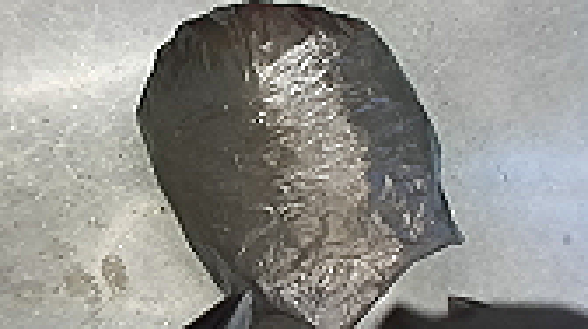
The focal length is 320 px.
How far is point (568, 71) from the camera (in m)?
0.738
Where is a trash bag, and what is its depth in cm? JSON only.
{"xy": [281, 159], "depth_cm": 26.8}
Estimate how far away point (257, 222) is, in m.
0.268
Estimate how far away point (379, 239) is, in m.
0.283
